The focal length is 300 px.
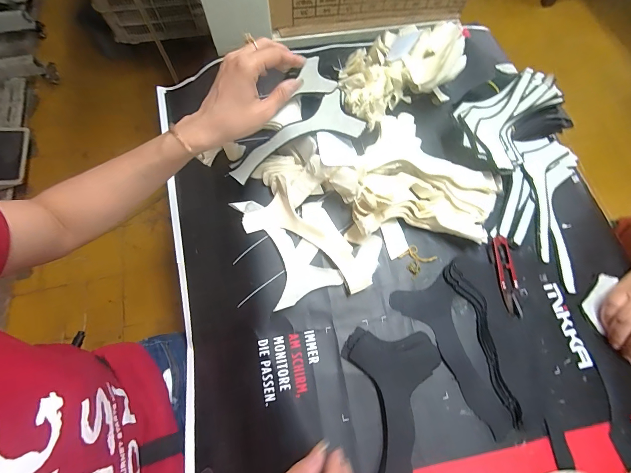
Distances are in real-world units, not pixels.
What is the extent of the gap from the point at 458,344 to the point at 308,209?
0.830 feet

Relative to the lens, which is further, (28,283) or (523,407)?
(28,283)

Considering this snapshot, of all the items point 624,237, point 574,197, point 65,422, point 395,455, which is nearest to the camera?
point 65,422

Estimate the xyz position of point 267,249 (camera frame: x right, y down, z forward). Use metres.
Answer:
(-0.065, 0.018, 0.402)

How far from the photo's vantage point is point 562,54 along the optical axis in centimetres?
156.7

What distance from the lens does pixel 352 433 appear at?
328mm

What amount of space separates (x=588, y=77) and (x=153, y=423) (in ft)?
7.39

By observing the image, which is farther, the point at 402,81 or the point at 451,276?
the point at 402,81

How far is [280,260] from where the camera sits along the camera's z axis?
39.0 cm

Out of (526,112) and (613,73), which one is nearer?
(526,112)

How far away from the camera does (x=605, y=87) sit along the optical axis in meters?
1.50

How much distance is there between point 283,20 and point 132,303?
3.509 ft

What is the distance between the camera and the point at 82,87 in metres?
1.42

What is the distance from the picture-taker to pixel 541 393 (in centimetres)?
34.4

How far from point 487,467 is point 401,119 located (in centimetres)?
44.1

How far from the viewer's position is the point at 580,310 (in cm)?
38.0

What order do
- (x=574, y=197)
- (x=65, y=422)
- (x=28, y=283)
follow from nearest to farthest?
(x=65, y=422) < (x=574, y=197) < (x=28, y=283)

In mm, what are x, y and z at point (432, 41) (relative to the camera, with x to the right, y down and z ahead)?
(171, -286, 434)

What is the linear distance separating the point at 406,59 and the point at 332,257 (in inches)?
11.92

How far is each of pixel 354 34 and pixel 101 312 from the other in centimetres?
118.4

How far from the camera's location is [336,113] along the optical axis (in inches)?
15.44

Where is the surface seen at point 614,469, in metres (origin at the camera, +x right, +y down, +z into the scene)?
(0.323, 0.252, 0.321)

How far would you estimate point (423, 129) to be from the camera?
46.5cm
